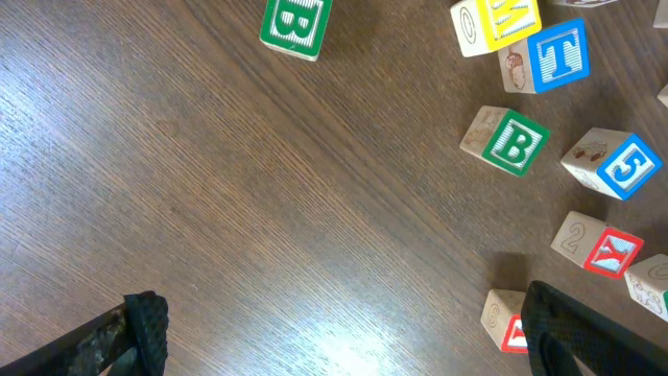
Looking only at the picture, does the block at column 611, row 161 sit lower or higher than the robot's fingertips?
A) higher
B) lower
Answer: A) higher
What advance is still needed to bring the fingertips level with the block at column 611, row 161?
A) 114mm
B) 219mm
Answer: A) 114mm
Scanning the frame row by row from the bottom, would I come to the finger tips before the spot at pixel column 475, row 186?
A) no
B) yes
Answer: B) yes
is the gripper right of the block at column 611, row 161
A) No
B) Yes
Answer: A) No
